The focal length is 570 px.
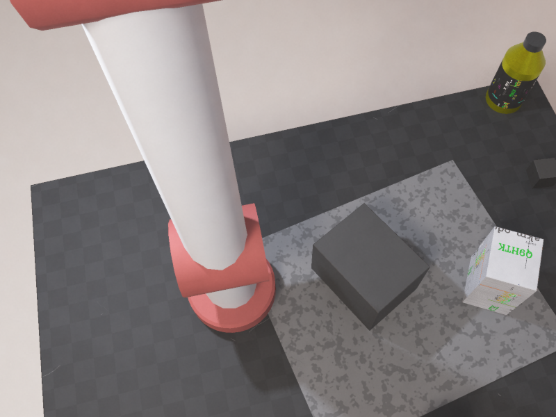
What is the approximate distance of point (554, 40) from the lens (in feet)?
6.47

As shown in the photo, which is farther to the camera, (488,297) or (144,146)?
(488,297)

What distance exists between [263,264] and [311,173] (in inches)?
12.29

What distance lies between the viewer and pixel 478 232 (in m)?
0.90

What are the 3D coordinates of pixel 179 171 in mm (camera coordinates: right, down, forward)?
(-80, -30, 470)

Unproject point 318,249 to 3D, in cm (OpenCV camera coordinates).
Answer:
(5.6, 5.6, 79.3)

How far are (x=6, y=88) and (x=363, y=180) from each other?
1.50 meters

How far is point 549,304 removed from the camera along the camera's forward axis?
0.85 metres

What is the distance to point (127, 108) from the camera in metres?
0.41

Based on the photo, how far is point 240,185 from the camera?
953 mm

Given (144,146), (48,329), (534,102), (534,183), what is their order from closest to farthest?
(144,146), (48,329), (534,183), (534,102)

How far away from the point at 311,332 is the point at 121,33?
0.60 m

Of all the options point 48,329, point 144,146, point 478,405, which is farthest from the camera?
point 48,329

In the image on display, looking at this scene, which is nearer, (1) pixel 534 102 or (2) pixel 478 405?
(2) pixel 478 405

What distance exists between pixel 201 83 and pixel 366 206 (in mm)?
467

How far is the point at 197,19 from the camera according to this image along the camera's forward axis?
355mm

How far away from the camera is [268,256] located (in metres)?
0.90

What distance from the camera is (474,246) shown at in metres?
0.89

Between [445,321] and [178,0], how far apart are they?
0.67 meters

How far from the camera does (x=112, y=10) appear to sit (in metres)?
0.30

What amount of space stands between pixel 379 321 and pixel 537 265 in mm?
228

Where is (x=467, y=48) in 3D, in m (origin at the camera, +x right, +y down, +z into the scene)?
(0.648, -0.545, 1.966)
